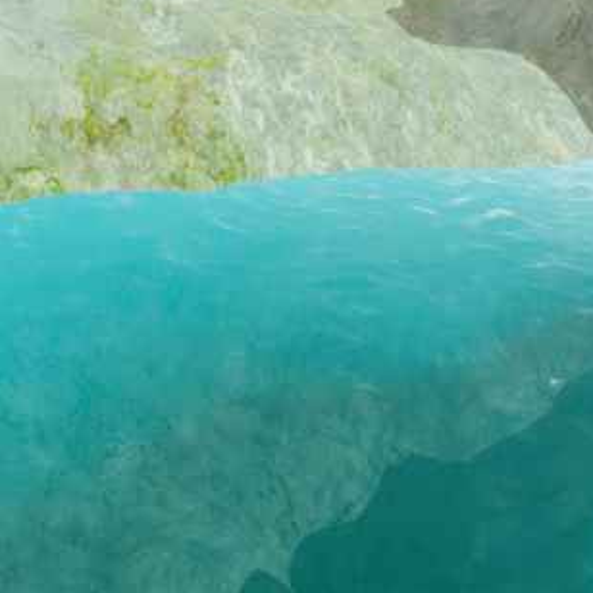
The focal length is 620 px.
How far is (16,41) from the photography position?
18.4 meters

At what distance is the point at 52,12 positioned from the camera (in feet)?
69.7

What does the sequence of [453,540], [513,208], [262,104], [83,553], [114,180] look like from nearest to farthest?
1. [83,553]
2. [453,540]
3. [114,180]
4. [262,104]
5. [513,208]

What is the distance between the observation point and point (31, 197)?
1676cm

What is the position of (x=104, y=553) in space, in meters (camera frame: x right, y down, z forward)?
(-4.00, 5.41, 12.32)

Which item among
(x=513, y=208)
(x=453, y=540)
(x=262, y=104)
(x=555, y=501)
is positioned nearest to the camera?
(x=555, y=501)

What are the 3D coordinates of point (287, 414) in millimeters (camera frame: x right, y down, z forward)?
(-219, 3344, 16729)

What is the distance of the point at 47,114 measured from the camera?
17.8 meters

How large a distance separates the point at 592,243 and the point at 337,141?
420 inches

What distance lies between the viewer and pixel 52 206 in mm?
16896

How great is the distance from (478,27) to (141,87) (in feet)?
74.5

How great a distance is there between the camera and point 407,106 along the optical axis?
24.0 metres

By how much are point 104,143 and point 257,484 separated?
1062 cm

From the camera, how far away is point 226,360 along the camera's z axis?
55.6 feet

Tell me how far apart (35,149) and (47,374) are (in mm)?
6801

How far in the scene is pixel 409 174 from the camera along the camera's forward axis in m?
23.1

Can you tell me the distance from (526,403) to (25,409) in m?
14.9

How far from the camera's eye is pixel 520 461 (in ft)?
59.4

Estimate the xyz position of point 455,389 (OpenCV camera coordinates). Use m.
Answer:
(4.91, 2.96, 18.66)

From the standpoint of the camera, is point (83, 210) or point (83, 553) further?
point (83, 210)

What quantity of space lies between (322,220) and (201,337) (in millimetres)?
6361

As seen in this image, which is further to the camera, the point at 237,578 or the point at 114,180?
the point at 114,180

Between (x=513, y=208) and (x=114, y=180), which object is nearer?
(x=114, y=180)
